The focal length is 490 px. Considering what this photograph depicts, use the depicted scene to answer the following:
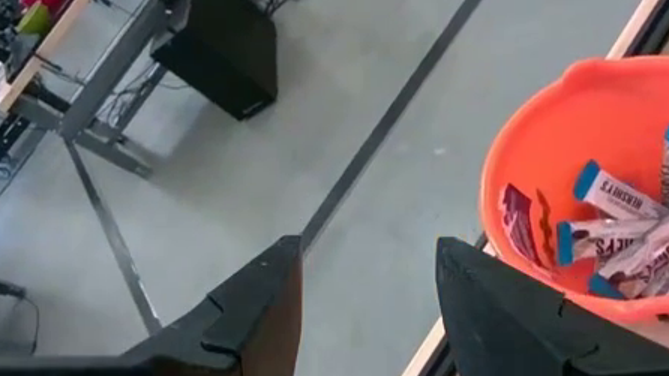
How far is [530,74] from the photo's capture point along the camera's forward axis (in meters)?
1.532

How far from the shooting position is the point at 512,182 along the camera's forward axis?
0.352 m

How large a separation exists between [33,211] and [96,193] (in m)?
0.940

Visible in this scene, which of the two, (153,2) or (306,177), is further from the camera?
(153,2)

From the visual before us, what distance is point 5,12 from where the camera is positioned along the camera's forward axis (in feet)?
7.815

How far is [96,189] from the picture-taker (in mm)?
3151

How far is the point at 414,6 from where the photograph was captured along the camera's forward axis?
6.675 ft

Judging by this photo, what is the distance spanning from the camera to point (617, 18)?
143.0 centimetres

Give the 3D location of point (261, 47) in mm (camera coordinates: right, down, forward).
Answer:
(-365, -704, 2398)

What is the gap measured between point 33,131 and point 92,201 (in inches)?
75.16

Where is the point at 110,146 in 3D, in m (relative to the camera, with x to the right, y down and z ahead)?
(-1.261, -0.236, 2.692)

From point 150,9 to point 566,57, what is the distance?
1823 millimetres

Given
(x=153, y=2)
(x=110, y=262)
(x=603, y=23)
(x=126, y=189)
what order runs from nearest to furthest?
(x=603, y=23), (x=153, y=2), (x=110, y=262), (x=126, y=189)

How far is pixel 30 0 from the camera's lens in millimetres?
2259

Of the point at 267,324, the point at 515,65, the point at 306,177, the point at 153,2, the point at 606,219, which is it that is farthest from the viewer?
the point at 153,2

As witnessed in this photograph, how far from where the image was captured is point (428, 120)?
1.710 metres

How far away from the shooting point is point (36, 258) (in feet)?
10.647

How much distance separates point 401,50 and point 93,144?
1.762m

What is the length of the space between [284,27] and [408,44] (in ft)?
3.010

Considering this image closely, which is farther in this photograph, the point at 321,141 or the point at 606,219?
the point at 321,141

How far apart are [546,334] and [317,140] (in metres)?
1.990

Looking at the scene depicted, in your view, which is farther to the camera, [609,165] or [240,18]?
[240,18]

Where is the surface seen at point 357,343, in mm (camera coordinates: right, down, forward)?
(69, 475, 1497)
